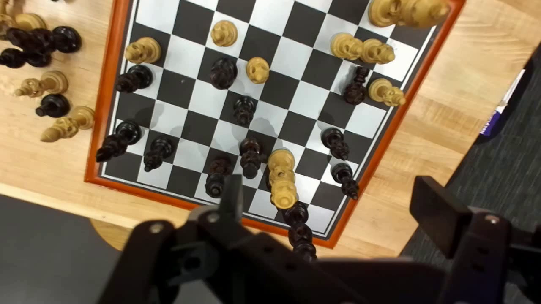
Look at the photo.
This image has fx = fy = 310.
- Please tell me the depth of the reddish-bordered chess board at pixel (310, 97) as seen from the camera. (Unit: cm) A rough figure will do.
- Approx. 38 cm
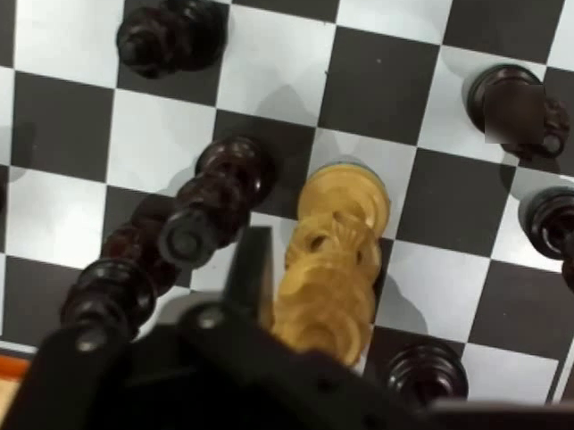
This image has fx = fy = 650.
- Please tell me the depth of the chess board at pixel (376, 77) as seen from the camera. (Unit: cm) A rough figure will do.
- Approx. 24 cm
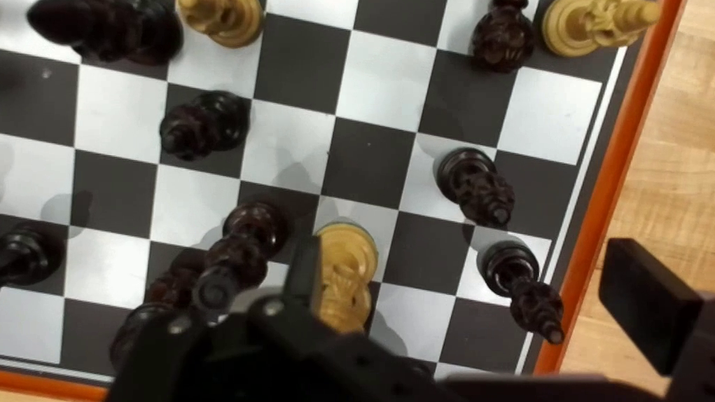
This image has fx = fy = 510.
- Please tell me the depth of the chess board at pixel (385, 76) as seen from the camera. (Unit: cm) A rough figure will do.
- Approx. 24 cm
